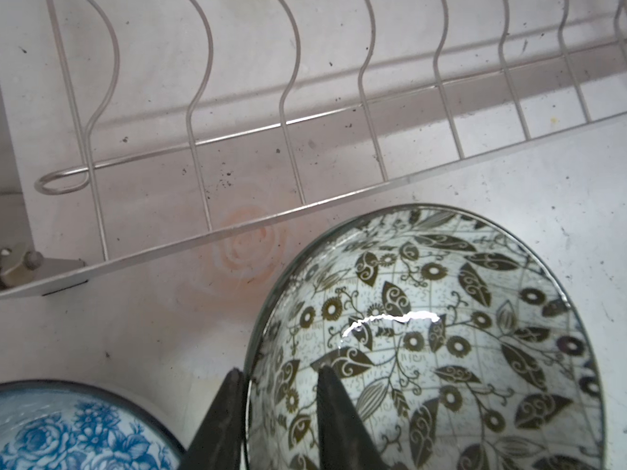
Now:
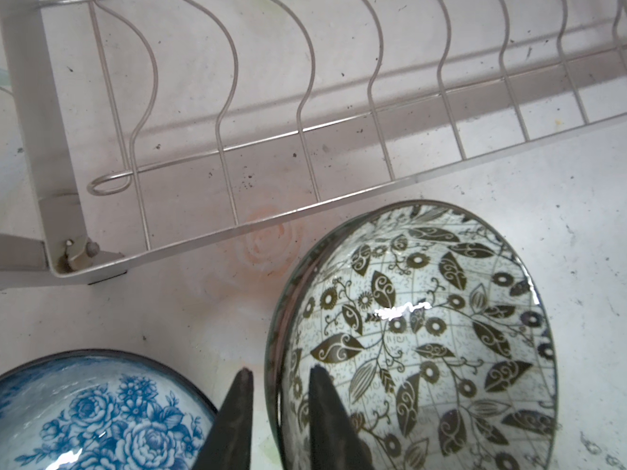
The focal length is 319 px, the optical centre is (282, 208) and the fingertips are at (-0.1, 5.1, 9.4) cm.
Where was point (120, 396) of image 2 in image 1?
[76, 424]
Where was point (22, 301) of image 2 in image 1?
out of view
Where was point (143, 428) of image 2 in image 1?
[104, 459]
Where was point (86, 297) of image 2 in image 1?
[40, 309]
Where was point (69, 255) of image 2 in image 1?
[3, 268]
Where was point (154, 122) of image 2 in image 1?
[120, 112]
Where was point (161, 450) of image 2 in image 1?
out of view
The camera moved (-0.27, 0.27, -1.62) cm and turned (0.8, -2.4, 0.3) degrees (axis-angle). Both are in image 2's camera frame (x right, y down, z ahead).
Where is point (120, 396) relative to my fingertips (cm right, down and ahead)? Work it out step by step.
In image 1: (76, 424)
Lens distortion: small
Without the rotation = (76, 424) rotated by (-0.8, 2.4, -0.3) degrees = (94, 426)
Shift in y = 426 - 396 = 30 px
Pixels from centre = 426 - 208 = 218 px
Depth = (focal length · move down - pixels from centre · move ahead) / shift = (319 · 0.27 - 218 · (-1.62)) / 30 = (86.13 - (-353.16)) / 30 = 439.29 / 30 = 14.6 cm
Right of the camera ≈ -7.4 cm
Down from the camera ≈ 8.1 cm
Offset = (right, down, depth) - fingertips = (-7.4, 8.1, 14.6) - (-0.1, 5.1, 9.4) = (-7.3, 3.0, 5.2) cm
Between the fingers? no
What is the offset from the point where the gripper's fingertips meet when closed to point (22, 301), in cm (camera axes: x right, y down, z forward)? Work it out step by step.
In image 1: out of view, so can't triangulate
Depth by eye ≈ 16.3 cm
Right of the camera ≈ -13.3 cm
Down from the camera ≈ 4.5 cm
Offset = (right, down, depth) - fingertips = (-13.3, 4.5, 16.3) - (-0.1, 5.1, 9.4) = (-13.2, -0.6, 6.9) cm
Between the fingers? no
